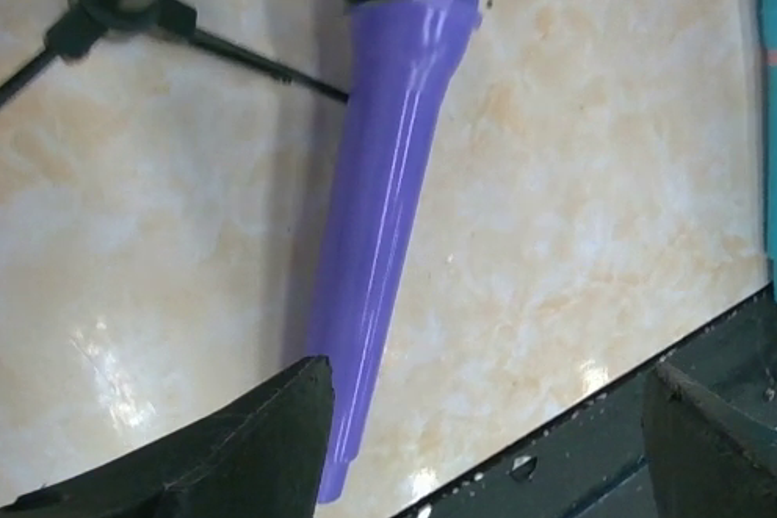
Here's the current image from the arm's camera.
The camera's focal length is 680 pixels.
Q1. How far ahead along the tool axis is the purple microphone seen at (412, 28) from the TCP (cm)?
A1. 13.7 centimetres

Q2. Is the gripper lined up with the purple microphone seen at (412, 28) to within 1 centimetre? Reply YES or NO.
A2. NO

